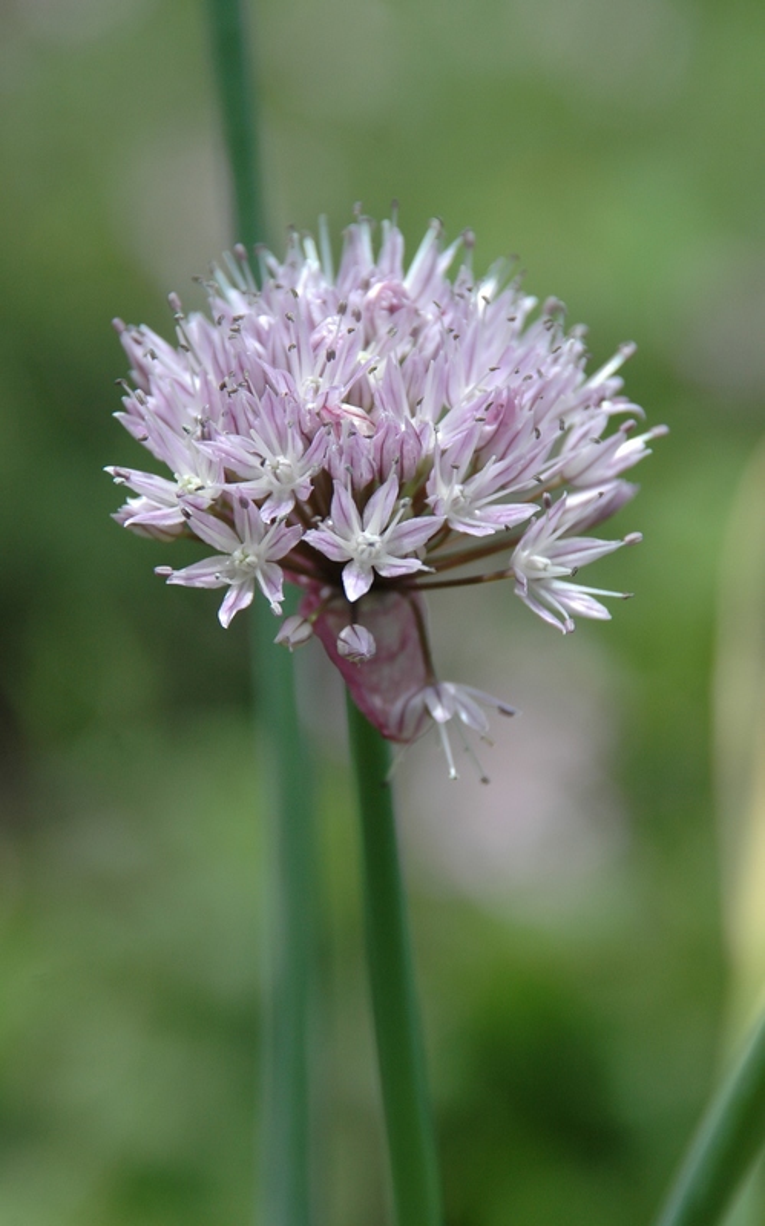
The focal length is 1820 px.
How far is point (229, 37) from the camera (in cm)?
16.3
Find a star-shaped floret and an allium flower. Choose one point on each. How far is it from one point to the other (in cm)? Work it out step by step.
Star-shaped floret: at (238, 557), depth ≈ 13.5 cm
Allium flower: at (380, 455), depth ≈ 13.5 cm
Offset in the image plane ≈ 1.3 cm
Depth offset = 13.5 - 13.5 = 0.0 cm
Distance = sqrt(offset in the image plane^2 + depth offset^2) = sqrt(1.3^2 + 0.0^2) = 1.3 cm
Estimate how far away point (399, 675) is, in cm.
13.7
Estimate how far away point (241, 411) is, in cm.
13.7
